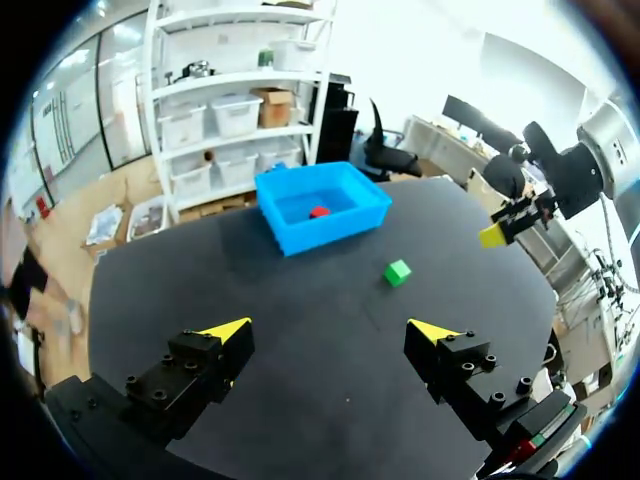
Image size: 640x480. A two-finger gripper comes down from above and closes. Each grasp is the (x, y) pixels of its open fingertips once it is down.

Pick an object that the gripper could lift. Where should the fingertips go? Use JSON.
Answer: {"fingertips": [[383, 266], [405, 288]]}

